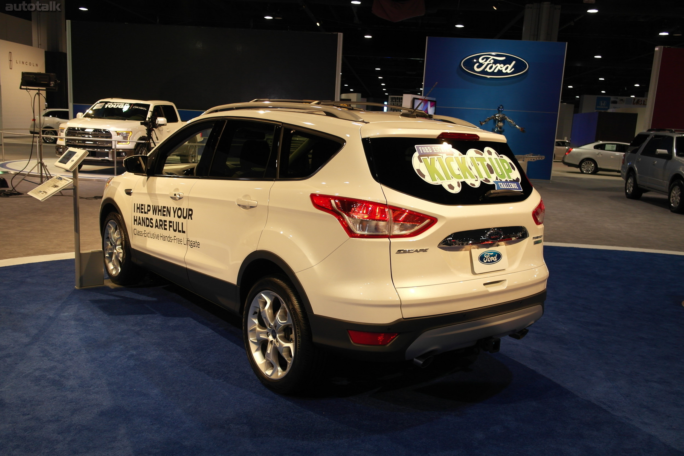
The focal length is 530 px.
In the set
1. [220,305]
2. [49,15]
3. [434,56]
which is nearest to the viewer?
[220,305]

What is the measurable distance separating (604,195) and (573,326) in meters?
11.6

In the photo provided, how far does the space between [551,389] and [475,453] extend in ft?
3.33

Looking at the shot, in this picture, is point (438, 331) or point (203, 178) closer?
point (438, 331)

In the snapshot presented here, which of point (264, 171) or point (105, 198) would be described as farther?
point (105, 198)

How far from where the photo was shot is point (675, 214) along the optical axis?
1176cm

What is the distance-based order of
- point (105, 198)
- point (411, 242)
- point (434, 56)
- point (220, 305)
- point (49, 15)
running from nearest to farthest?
1. point (411, 242)
2. point (220, 305)
3. point (105, 198)
4. point (434, 56)
5. point (49, 15)

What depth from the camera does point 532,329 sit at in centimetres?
445

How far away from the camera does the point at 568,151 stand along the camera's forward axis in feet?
76.7

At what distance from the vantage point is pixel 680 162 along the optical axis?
11875 mm

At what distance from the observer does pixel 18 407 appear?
2902mm

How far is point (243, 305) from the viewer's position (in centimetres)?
345

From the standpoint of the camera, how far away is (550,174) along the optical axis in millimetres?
18438

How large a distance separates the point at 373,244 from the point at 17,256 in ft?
16.3

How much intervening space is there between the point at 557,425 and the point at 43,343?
11.1 feet

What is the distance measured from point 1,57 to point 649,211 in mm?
26827

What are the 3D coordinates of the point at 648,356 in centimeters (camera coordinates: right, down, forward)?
(227, 95, 396)

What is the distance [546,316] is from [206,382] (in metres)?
3.02

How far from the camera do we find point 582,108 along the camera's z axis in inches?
1622

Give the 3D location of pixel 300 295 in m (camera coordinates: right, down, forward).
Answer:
(-0.23, 0.36, 2.88)

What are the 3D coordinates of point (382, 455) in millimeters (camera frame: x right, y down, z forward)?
(194, 1104, 2592)

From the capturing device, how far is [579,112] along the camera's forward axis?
135 ft
